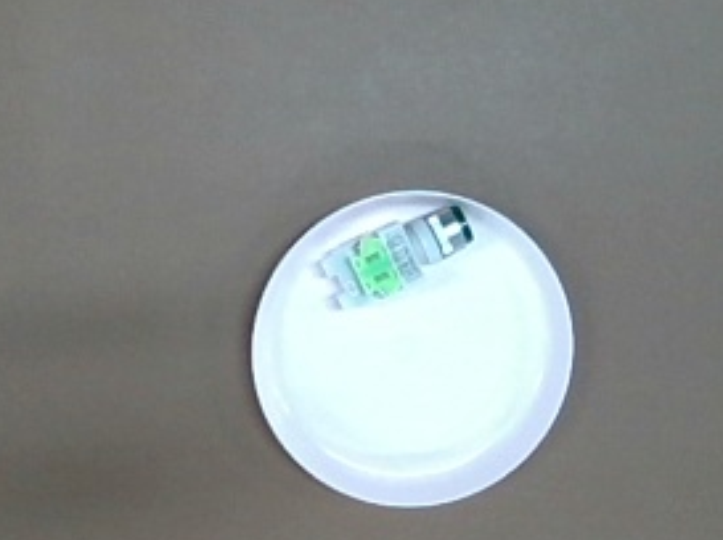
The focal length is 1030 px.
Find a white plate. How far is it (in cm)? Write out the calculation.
Position in the image: (411, 401)
Edge pixels: (268, 421), (554, 277)
Span in pixels = sqrt((554 - 268)^2 + (421 - 277)^2) = 320 px
Actual span: about 18.5 cm
Depth = focal length * actual span / span in pixels = 1030 * 18.5 / 320 = 59.5 cm
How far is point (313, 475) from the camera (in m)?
0.618
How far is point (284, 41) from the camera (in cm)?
58.3
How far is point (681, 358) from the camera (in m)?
0.605
